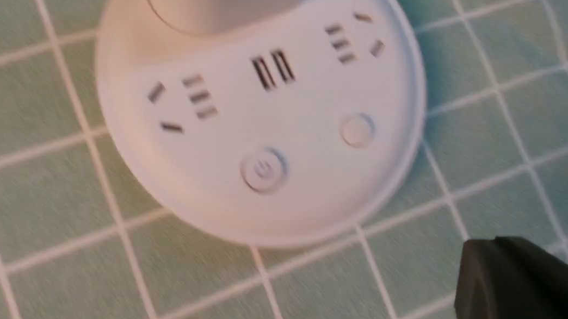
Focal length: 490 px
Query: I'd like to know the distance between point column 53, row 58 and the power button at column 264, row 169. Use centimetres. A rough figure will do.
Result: It comes to 10 cm.
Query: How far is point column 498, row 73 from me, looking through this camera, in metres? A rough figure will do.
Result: 0.24 m, roughly.
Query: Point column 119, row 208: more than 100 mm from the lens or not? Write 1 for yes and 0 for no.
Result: 1
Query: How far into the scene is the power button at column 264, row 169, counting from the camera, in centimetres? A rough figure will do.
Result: I'd estimate 18 cm.
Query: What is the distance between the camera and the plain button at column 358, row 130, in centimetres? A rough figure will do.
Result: The plain button at column 358, row 130 sits about 19 cm away.
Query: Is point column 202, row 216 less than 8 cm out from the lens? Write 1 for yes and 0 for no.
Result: 0
